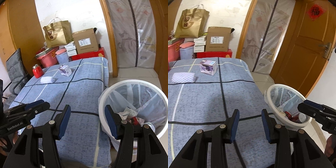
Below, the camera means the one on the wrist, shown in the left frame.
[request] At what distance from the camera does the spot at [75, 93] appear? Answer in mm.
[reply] Approximately 304mm.
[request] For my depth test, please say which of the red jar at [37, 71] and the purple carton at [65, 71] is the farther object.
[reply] The red jar.
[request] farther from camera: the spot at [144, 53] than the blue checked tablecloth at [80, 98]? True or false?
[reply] True.
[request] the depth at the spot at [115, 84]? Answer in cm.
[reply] Approximately 28.1cm.
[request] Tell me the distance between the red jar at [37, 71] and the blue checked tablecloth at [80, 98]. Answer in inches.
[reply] Approximately 19.0in.
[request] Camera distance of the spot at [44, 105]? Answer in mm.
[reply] Approximately 159mm.
